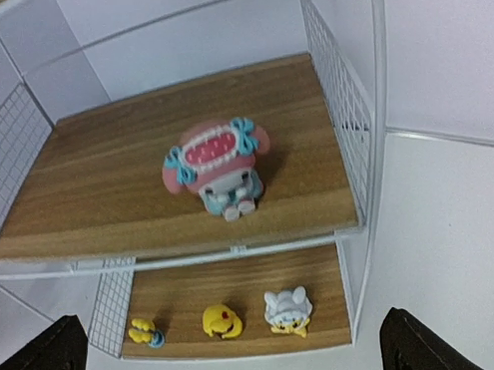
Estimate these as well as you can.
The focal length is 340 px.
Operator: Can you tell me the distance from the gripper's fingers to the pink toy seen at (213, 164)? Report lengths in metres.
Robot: Estimated at 0.09 metres.
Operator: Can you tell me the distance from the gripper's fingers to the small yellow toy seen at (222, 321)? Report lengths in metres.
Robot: Estimated at 0.27 metres.
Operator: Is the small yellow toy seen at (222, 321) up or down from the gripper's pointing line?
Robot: Move down.
